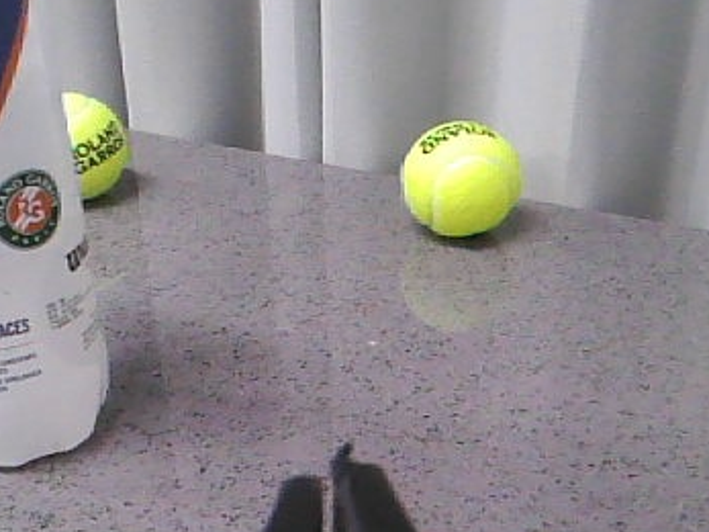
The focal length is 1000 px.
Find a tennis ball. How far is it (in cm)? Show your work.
Pixel: (460, 172)
Opposite edges: (401, 179), (520, 179)
Span in the image = 520 - 401 = 119 px
Real span ≈ 6.7 cm
Depth = focal length * real span / span in the image = 1000 * 6.7 / 119 = 56.3 cm
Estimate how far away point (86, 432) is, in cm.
42.5
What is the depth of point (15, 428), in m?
0.398
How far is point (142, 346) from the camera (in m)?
0.496
